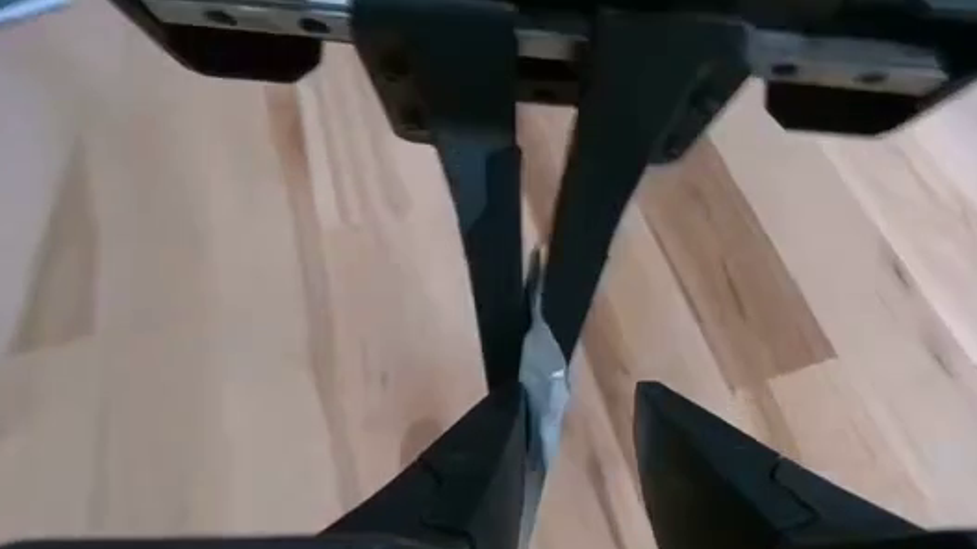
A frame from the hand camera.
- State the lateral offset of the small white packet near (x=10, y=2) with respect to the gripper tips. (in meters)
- left 0.301 meters
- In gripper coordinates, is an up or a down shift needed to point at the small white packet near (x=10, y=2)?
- up
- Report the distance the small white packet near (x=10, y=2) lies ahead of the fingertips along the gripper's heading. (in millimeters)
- 274 millimeters
